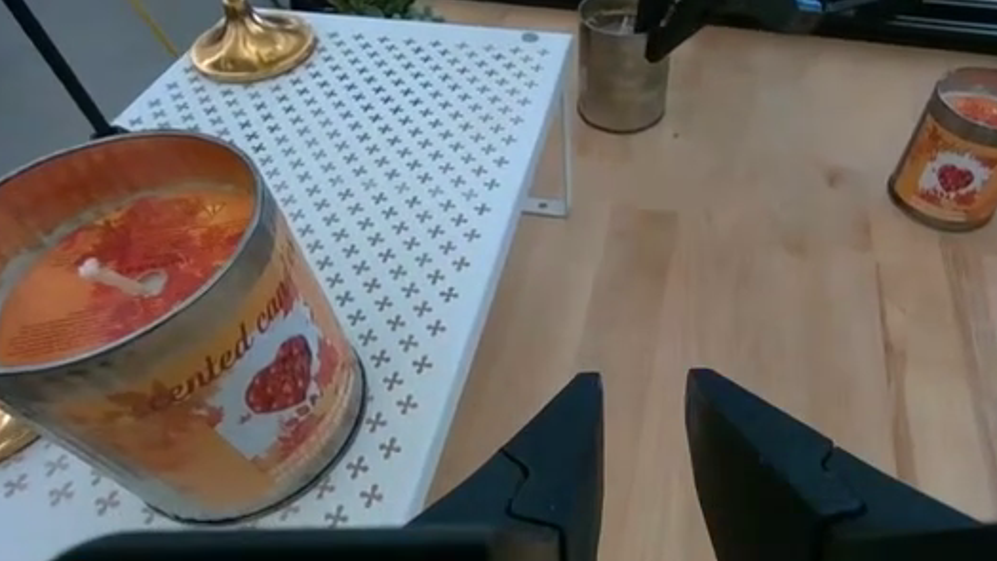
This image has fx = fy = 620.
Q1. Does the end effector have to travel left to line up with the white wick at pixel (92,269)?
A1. Yes

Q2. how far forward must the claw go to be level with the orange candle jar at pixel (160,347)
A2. 0.017 m

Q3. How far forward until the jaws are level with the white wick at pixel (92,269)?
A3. 0.052 m

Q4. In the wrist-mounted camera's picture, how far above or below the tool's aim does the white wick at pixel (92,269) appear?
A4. Up by 0.005 m

